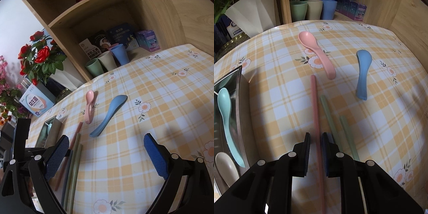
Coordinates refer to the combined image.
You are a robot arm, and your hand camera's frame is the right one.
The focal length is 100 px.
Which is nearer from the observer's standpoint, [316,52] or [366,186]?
[366,186]

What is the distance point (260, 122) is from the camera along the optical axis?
0.130 m

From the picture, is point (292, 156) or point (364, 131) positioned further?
point (364, 131)

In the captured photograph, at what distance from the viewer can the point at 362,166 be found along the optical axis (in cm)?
6.5

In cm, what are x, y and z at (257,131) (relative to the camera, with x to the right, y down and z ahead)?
(-9.3, 3.5, 12.5)

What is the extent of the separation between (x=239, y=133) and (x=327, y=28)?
33.3 cm

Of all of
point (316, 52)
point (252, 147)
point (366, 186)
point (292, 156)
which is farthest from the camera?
point (316, 52)

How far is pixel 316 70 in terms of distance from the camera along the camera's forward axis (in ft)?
0.562

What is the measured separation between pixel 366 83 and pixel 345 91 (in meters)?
0.045

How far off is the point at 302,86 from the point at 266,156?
11.9 cm

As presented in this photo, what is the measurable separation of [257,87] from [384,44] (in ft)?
1.282

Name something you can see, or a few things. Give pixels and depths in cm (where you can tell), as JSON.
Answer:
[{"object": "metal tray", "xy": [239, 102], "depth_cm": 10.0}, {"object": "checked tablecloth", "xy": [276, 99], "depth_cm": 14.6}, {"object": "pink chopstick", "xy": [315, 105], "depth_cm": 14.5}, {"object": "cream spoon", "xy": [226, 166]}, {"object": "blue spoon", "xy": [363, 72], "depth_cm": 17.2}, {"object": "mint spoon", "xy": [226, 120]}]

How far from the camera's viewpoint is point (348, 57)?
0.636 ft

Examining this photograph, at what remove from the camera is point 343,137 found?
0.132m

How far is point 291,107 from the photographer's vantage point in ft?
0.467

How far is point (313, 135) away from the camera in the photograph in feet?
0.426

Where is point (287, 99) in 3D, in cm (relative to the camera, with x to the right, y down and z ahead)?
(-4.9, -1.1, 14.6)

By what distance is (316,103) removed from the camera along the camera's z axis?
0.147 metres
